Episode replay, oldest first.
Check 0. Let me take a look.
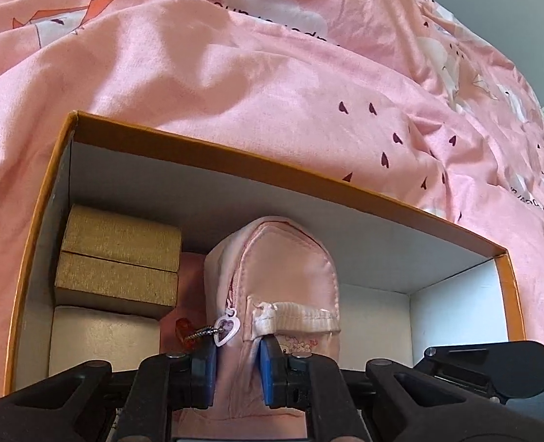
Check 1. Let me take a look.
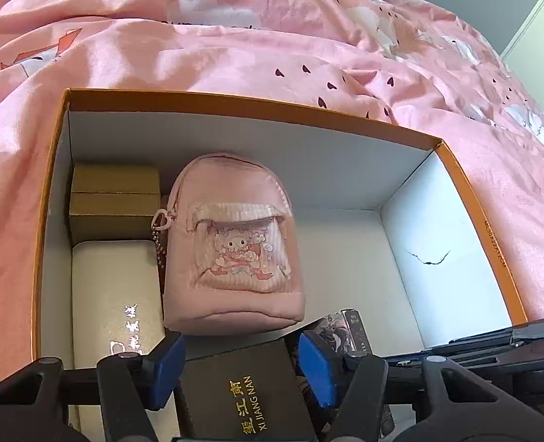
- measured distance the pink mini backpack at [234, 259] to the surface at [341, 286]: 13.2 cm
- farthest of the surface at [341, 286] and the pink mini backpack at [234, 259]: The surface at [341, 286]
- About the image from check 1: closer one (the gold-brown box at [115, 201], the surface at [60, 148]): The surface at [60, 148]
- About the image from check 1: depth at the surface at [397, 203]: 35.2 cm
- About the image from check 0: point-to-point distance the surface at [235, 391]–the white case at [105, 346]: 7.7 cm
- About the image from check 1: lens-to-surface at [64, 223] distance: 19.2 cm
